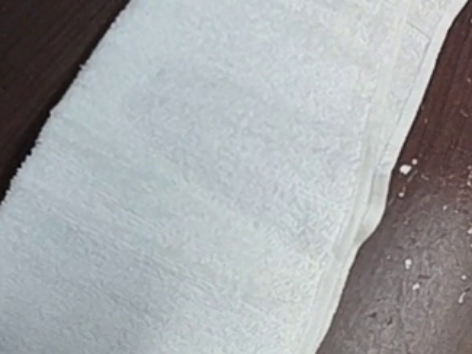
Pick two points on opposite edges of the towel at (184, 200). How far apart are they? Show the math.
Physical size: about 12.9 cm
Opposite edges: (41, 132), (345, 278)
Size in pixels = sqrt((345 - 41)^2 + (278 - 132)^2) = 337 px
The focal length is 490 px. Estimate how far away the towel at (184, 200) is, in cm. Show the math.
Distance from the camera = focal length * physical size / size in pixels = 490 * 12.9 / 337 = 18.8 cm
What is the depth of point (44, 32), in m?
0.19
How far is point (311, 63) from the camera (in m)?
0.20
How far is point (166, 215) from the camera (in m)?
0.18
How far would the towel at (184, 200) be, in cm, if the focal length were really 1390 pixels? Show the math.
Distance from the camera = focal length * physical size / size in pixels = 1390 * 12.9 / 337 = 53.2 cm
